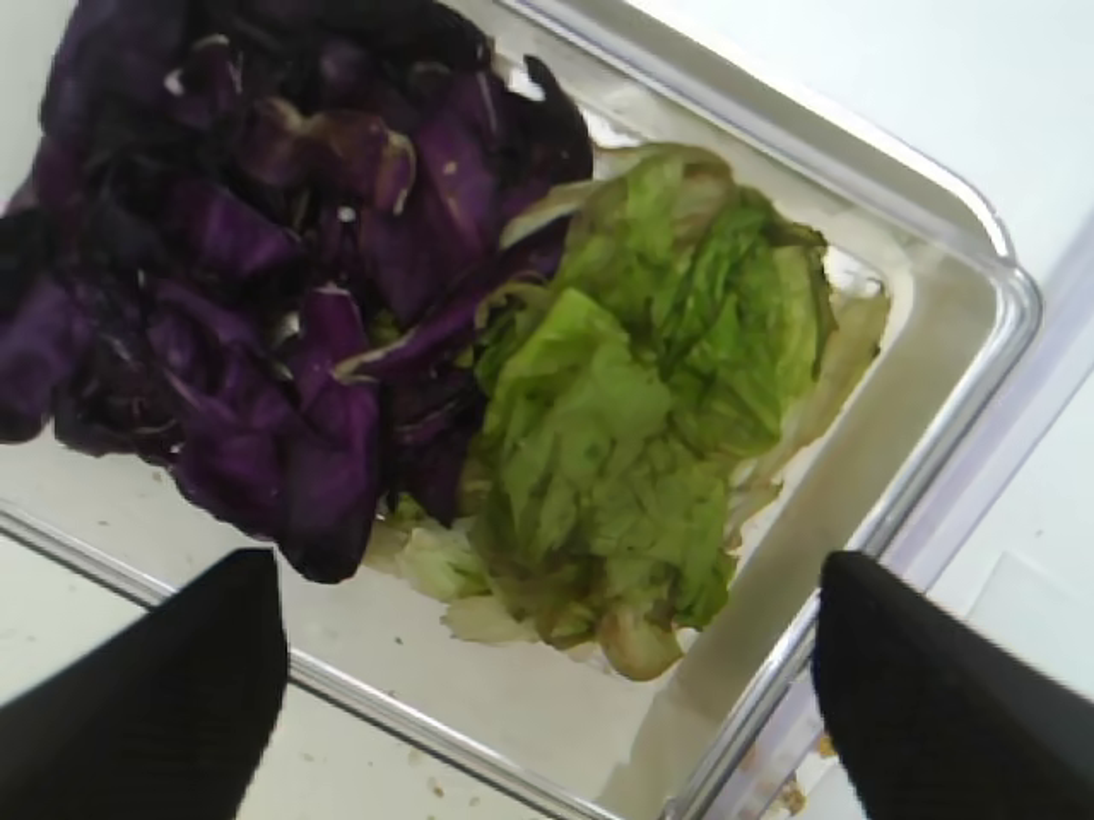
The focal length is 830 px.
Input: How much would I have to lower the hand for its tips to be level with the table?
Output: The tool tip's height over the table is 8.8 cm.
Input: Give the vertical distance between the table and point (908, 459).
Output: Point (908, 459) is 0.0 cm above the table.
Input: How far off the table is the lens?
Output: The camera is 19.7 cm above the table.
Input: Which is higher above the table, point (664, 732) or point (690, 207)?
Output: The one that's higher is point (690, 207).
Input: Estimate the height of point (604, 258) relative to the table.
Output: Point (604, 258) is 3.0 cm above the table.
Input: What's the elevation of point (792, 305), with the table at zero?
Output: Relative to the table, the height of point (792, 305) is 2.3 cm.
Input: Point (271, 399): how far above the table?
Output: Measured up from the table, point (271, 399) is at 1.9 cm.
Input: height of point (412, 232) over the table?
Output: Relative to the table, the height of point (412, 232) is 2.3 cm.
